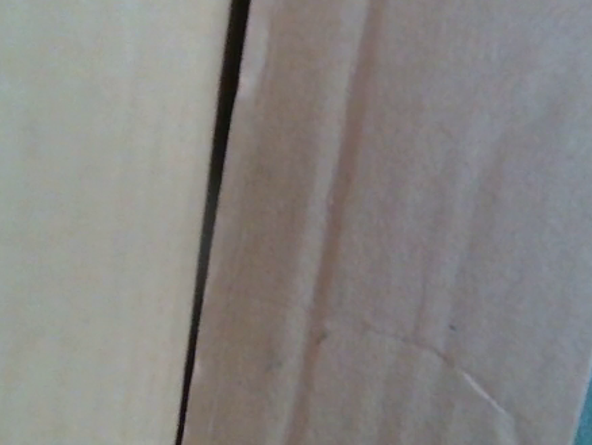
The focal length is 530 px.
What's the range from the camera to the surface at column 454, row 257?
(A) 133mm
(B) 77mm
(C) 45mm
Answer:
C
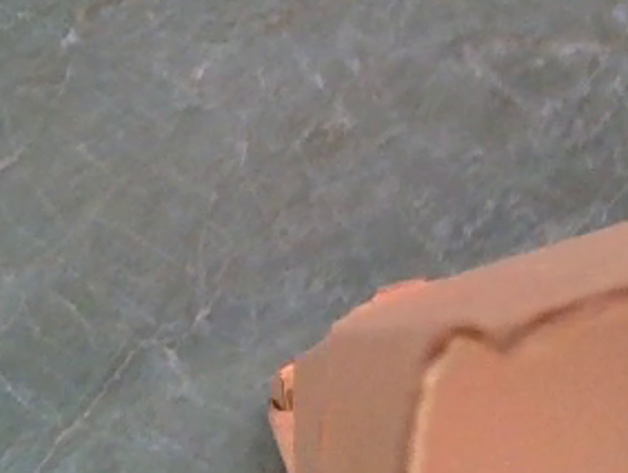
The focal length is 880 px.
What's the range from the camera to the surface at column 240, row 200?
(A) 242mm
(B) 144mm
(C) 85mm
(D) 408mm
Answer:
A
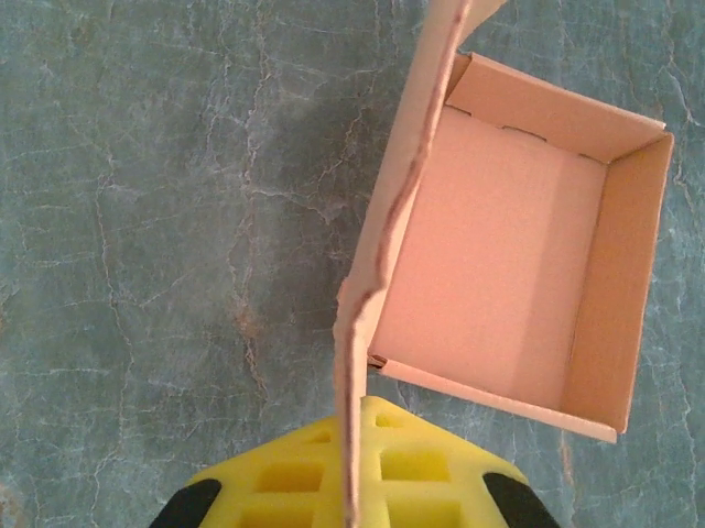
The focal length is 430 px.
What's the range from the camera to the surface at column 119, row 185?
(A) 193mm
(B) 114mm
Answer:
A
